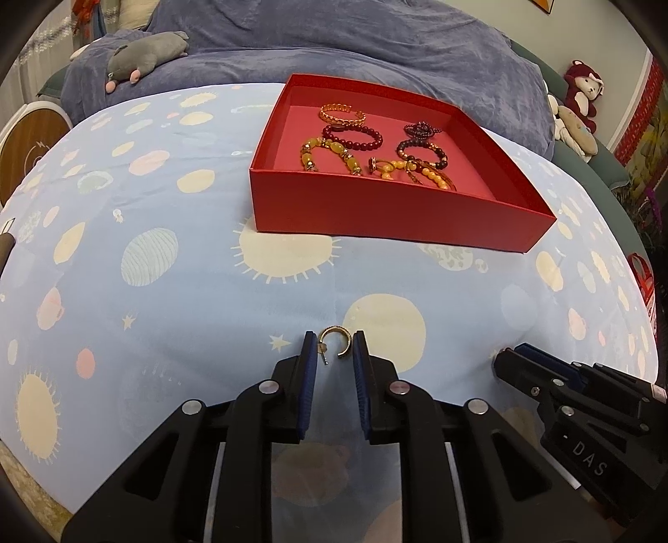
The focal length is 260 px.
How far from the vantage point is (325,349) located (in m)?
0.13

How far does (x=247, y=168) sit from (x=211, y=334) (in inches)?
5.75

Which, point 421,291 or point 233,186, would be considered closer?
point 421,291

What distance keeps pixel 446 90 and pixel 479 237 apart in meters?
0.92

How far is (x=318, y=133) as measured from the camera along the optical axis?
0.822 feet

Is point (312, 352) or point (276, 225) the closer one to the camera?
point (312, 352)

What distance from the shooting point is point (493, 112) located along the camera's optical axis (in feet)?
2.45

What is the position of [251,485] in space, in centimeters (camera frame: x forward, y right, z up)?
(4.0, -1.9, -4.8)

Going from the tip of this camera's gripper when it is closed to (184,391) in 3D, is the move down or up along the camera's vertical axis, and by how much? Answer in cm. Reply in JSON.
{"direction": "down", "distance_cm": 2.5}

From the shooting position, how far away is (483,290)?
16.5cm

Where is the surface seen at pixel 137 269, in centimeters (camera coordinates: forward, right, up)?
(13.2, -13.0, 0.2)

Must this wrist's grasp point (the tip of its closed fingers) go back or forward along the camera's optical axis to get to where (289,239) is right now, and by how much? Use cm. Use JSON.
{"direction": "forward", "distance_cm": 3.3}

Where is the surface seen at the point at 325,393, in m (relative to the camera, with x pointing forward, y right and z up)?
(0.115, -0.004, -0.059)

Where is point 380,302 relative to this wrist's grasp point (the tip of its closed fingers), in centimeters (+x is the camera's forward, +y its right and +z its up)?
(1.8, 2.7, 1.7)

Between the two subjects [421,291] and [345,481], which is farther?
[421,291]

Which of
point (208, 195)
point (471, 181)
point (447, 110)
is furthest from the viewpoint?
point (447, 110)

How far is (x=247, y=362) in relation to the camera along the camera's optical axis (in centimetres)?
11.7

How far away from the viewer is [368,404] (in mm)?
74

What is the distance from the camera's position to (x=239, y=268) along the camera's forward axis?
146 mm

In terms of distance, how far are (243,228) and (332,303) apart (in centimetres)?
7.9

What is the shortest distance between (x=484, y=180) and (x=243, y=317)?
0.950 ft

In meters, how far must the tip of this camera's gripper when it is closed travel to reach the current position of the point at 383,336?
0.03

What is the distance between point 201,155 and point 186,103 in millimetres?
200

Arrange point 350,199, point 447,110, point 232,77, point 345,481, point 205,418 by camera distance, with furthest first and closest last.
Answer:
point 232,77 > point 447,110 > point 350,199 > point 345,481 > point 205,418

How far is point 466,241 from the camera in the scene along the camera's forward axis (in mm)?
180

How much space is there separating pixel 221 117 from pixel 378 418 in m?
0.34

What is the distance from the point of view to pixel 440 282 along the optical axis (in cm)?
16.3
